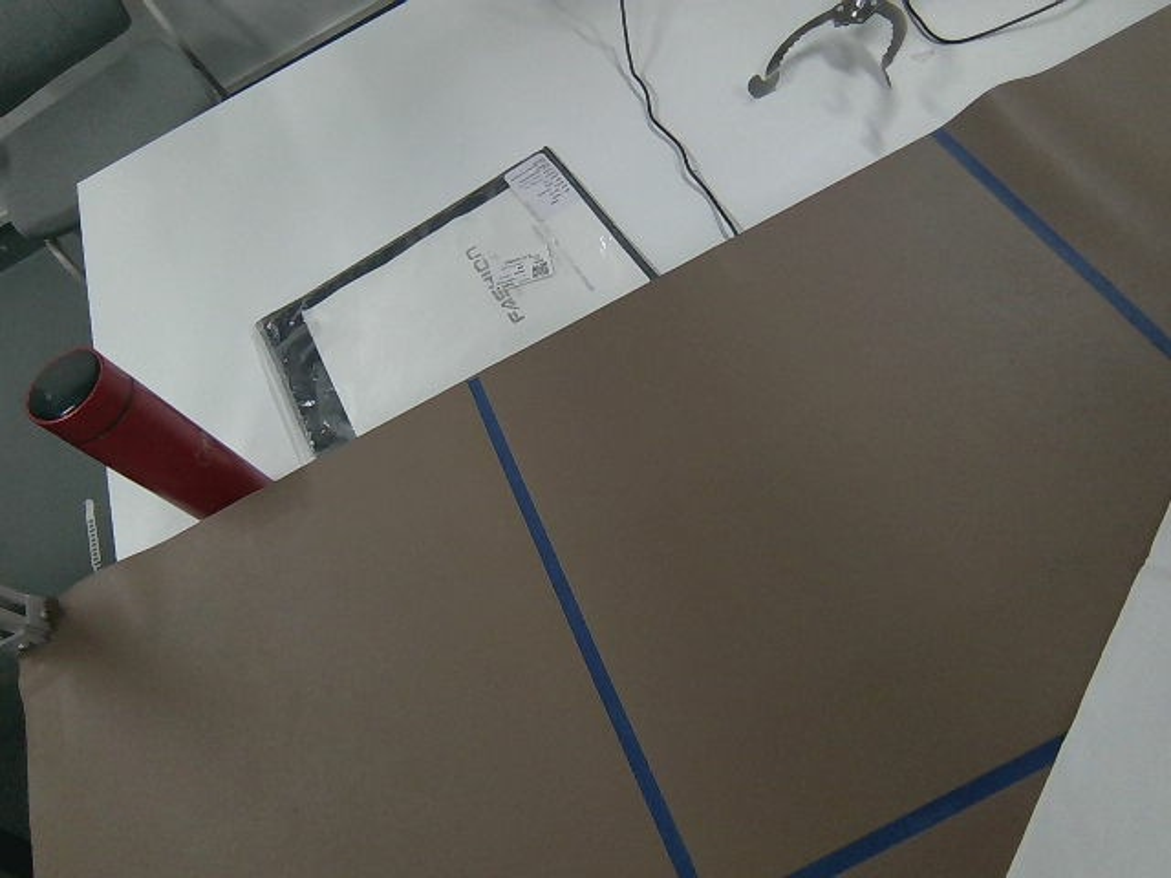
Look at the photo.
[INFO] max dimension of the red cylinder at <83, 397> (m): 0.16
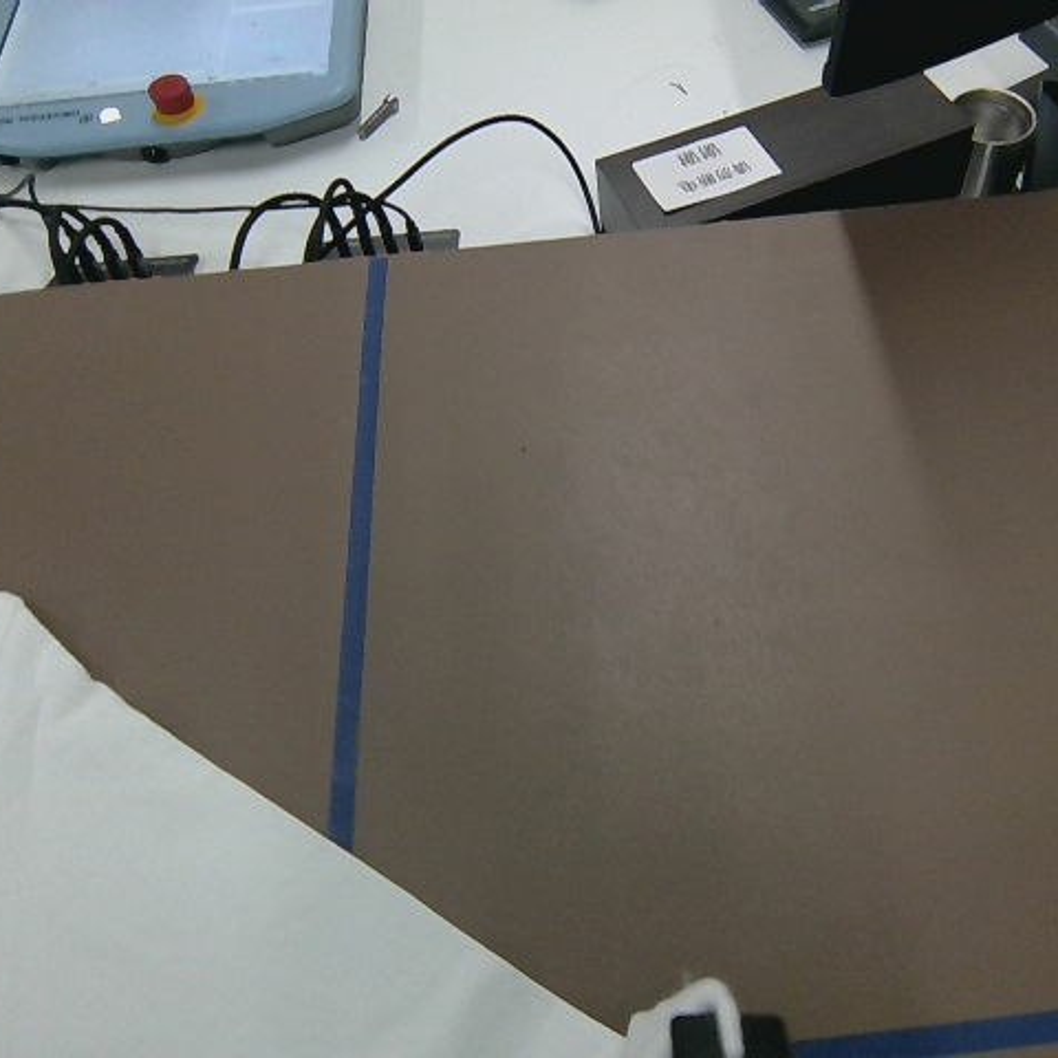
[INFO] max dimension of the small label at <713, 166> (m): 0.08
